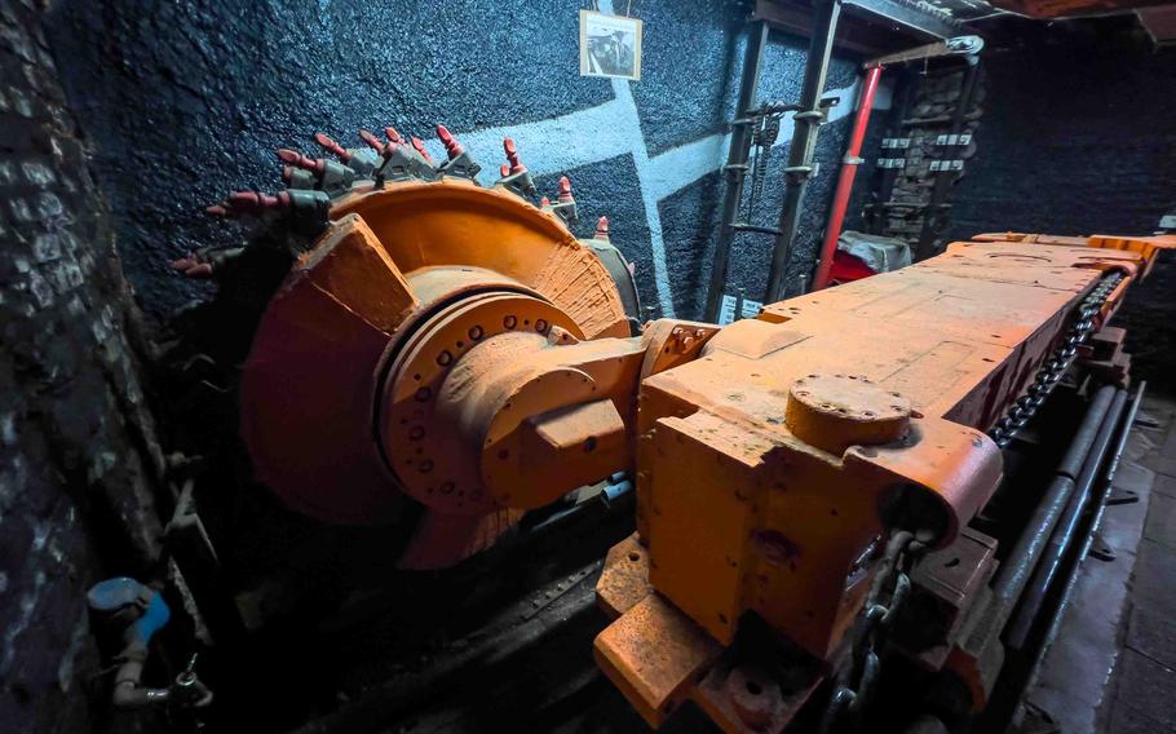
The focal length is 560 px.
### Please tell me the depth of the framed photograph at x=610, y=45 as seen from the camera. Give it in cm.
264.2

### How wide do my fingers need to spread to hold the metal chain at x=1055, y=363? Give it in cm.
7.7

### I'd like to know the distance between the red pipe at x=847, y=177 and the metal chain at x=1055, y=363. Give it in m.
2.459

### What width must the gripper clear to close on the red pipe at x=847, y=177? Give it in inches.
3.7

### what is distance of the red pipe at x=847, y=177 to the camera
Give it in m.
4.019

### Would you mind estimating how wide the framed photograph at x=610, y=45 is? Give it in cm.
34.4

